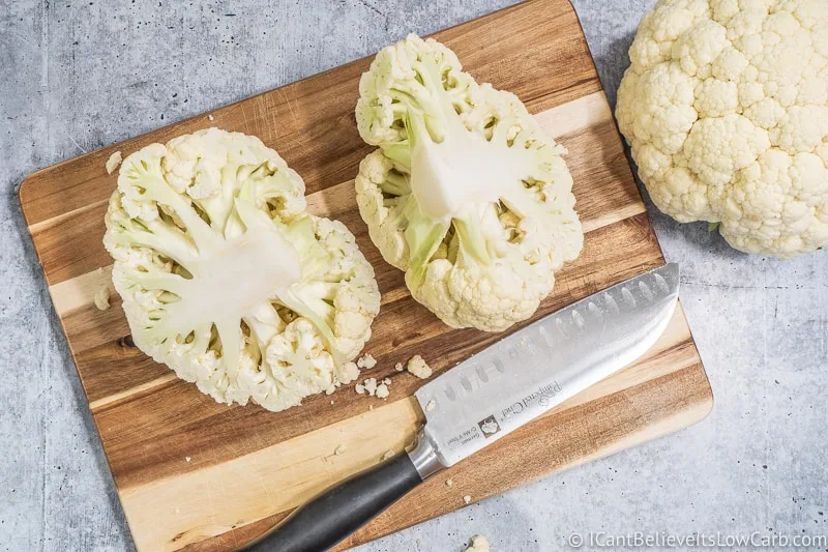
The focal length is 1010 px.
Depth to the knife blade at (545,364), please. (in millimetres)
610 mm.
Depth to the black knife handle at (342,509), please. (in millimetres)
580 mm.
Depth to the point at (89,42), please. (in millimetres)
671 mm.
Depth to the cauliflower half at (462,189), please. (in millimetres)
568 mm.
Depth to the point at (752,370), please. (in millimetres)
656 mm.
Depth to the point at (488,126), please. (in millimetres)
600 mm.
